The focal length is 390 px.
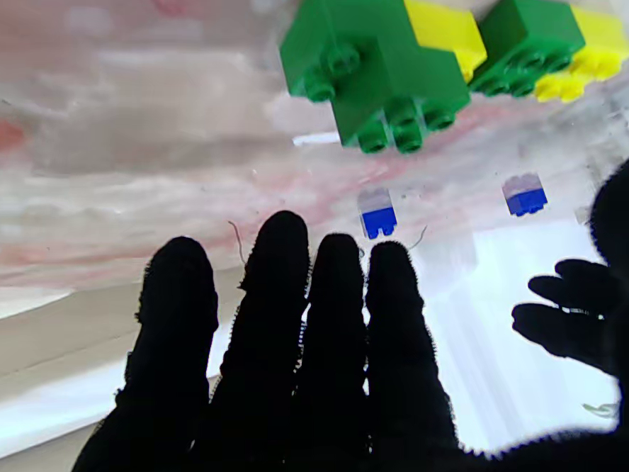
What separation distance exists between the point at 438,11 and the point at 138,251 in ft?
1.000

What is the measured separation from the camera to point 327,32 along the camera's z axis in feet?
0.349

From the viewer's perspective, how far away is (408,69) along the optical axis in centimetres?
11.2

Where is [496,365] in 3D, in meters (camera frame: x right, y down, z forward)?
(0.302, 0.214, 0.631)

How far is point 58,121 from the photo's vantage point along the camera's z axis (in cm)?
15.0

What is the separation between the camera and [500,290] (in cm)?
68.5

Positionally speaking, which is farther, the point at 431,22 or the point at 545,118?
the point at 545,118

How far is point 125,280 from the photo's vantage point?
17.24 inches

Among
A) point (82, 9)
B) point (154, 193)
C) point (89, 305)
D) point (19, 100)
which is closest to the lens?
point (82, 9)

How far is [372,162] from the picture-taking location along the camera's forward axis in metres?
0.256

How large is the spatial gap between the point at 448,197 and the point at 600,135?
0.434 feet

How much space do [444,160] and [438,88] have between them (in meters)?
0.175

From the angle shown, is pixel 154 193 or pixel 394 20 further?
pixel 154 193

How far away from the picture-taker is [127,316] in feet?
1.456

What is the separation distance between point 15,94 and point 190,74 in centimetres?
5.8

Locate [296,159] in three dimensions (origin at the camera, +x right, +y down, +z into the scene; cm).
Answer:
(-1.0, -4.4, 22.7)

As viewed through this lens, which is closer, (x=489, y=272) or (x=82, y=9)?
(x=82, y=9)

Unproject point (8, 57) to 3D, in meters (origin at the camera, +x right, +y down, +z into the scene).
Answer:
(-0.091, -0.053, 0.116)

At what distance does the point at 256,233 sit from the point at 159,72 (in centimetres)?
23.7

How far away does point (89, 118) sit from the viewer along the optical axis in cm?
15.3

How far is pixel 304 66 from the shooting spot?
11.8cm

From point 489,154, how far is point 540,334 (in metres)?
0.134

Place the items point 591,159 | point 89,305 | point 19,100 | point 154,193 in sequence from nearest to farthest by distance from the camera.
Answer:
1. point 19,100
2. point 154,193
3. point 591,159
4. point 89,305
